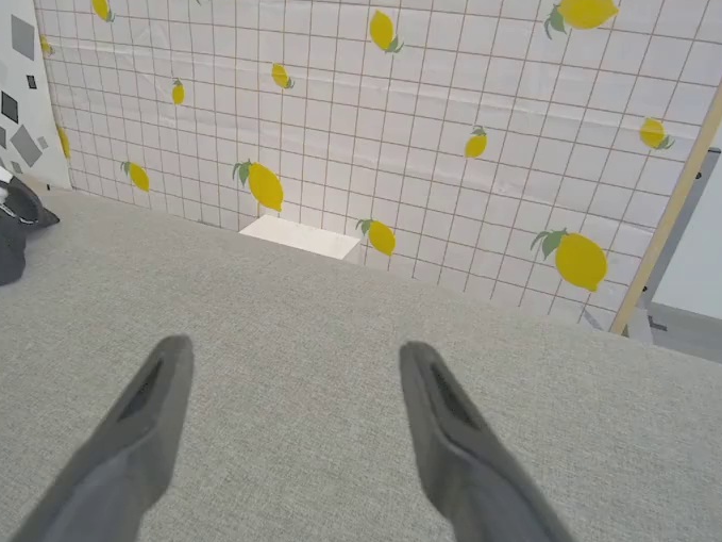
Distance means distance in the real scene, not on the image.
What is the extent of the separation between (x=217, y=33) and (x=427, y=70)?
1.277 feet

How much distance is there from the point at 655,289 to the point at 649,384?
67.2 centimetres

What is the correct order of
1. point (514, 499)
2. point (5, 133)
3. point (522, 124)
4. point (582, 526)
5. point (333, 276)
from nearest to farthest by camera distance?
point (514, 499), point (582, 526), point (333, 276), point (522, 124), point (5, 133)

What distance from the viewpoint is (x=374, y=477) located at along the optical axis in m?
0.272

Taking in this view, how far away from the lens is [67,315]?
13.95 inches

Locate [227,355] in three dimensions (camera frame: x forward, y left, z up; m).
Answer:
(0.340, 0.088, -0.056)

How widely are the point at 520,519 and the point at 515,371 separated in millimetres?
311

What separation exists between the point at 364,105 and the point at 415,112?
8.8 centimetres

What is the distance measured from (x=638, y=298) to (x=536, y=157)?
28.0 centimetres

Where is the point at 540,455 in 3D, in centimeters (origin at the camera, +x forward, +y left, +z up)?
(30.2, -9.8, -10.2)

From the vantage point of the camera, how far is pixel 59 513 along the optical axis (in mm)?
64

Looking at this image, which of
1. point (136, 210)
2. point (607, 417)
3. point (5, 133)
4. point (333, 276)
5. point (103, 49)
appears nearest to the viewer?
point (607, 417)

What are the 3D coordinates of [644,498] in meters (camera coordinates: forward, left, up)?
(0.286, -0.145, -0.117)

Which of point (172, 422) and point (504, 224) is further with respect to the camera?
point (504, 224)

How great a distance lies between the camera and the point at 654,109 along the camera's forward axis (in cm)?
78.8

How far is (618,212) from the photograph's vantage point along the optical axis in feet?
2.815

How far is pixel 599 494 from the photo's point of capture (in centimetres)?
28.5

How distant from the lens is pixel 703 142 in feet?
2.568

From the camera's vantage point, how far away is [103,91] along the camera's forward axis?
3.574 feet

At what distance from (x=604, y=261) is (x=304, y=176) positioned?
0.528 metres

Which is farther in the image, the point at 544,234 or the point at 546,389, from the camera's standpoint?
the point at 544,234

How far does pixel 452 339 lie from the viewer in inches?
15.54
